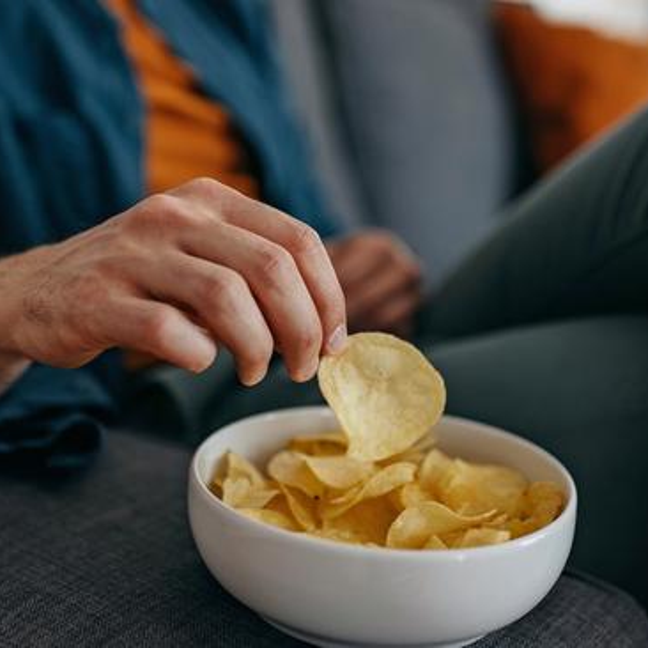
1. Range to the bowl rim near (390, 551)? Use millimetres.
651 millimetres
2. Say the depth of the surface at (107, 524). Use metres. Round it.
0.82 metres
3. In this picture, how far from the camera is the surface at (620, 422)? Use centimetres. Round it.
89 centimetres
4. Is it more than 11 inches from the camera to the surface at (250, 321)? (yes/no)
yes
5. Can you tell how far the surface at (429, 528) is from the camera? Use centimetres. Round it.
70 centimetres
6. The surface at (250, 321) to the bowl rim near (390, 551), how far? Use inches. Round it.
4 inches
